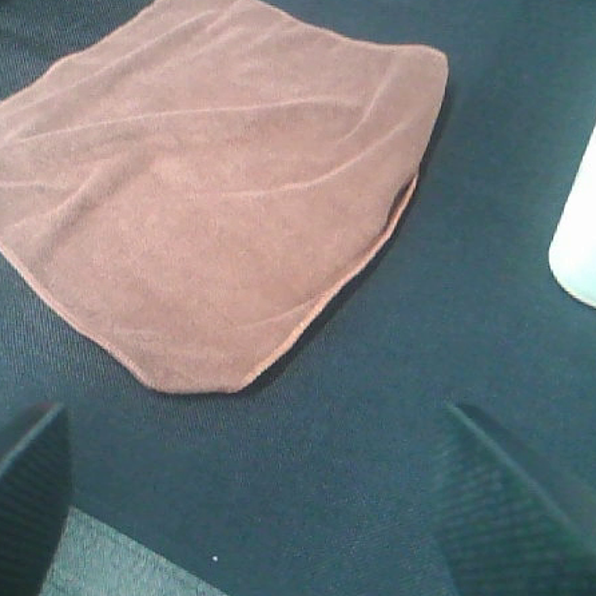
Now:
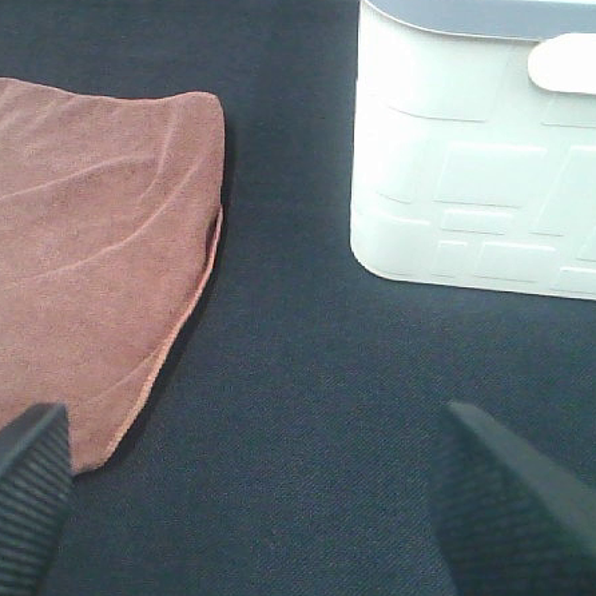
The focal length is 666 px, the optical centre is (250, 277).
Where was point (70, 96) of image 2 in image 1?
[293, 23]
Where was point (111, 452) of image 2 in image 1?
[247, 383]
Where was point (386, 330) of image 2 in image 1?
[561, 353]
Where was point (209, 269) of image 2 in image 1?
[387, 235]
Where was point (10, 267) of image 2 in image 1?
[197, 179]
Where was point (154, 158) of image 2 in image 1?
[361, 106]
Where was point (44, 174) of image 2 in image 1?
[251, 96]
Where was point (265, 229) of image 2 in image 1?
[457, 209]
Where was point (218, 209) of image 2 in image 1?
[413, 175]
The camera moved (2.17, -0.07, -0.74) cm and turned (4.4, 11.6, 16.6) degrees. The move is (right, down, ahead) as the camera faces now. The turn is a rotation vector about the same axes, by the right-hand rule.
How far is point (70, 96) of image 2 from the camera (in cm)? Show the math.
Same point in image 1: (293, 23)
Lens distortion: small
Corrected for the turn = (293, 23) rotated by (-4.4, -11.6, -16.6) degrees = (93, 93)
Shift in x = 93 - 70 = 23 px
Pixels from centre = 93 - 250 = -157 px
Depth = (focal length × move right - pixels from centre × move ahead) / shift = (666 × 2.17 - (-157) × (-0.74)) / 23 = (1445.22 - 116.18) / 23 = 1329.04 / 23 = 57.8 cm
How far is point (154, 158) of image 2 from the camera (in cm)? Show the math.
Same point in image 1: (361, 106)
Lens distortion: small
Corrected for the turn = (361, 106) rotated by (-4.4, -11.6, -16.6) degrees = (181, 155)
Shift in x = 181 - 154 = 27 px
Pixels from centre = 181 - 250 = -69 px
Depth = (focal length × move right - pixels from centre × move ahead) / shift = (666 × 2.17 - (-69) × (-0.74)) / 27 = (1445.22 - 51.06) / 27 = 1394.16 / 27 = 51.6 cm
